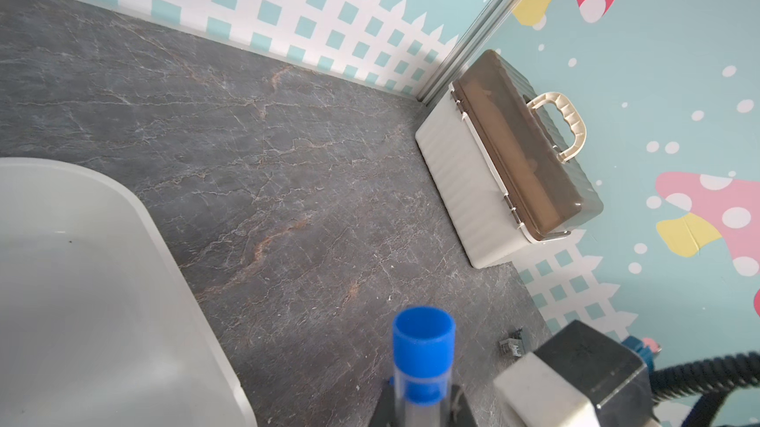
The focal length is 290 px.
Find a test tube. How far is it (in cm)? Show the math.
Pixel: (422, 327)
Edge pixels: (395, 406), (449, 406)
Span in the image = 449 - 395 = 54 px
Physical span ≈ 1.4 cm
Distance = focal length · physical span / span in the image = 290 · 1.4 / 54 = 7.5 cm
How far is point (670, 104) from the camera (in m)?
0.50
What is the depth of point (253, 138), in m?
0.37
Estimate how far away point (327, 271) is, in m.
0.35
